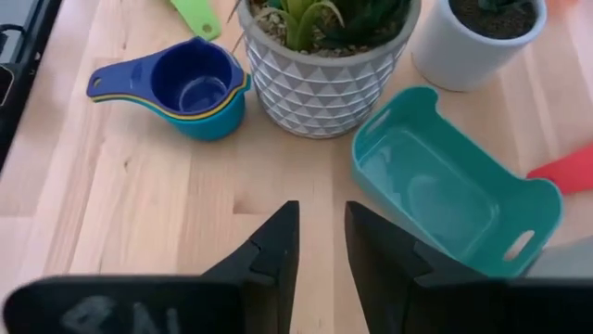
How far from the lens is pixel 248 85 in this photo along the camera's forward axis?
269 mm

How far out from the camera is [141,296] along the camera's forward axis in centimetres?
3.4

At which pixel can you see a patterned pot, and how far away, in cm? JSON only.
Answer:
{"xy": [324, 65], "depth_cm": 19.0}

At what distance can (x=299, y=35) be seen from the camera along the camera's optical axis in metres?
0.19

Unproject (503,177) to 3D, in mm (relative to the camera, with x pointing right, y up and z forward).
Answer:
(183, -10, 264)

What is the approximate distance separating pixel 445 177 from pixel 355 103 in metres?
0.12

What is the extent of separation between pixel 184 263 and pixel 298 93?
0.18m

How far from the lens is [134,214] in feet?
0.91

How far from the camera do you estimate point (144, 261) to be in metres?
0.26

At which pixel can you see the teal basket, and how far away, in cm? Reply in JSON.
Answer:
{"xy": [445, 189], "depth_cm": 28.7}

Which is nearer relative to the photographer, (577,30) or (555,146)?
(555,146)

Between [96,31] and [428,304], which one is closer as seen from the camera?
[428,304]

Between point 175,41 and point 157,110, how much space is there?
133 millimetres

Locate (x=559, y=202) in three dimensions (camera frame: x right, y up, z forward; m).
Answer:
(0.197, -0.027, 0.223)

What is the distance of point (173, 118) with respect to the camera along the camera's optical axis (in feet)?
0.83

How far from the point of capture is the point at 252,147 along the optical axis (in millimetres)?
301

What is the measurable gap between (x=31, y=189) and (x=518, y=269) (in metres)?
0.42

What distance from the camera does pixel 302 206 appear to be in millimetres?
282

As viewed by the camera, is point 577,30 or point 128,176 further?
point 577,30
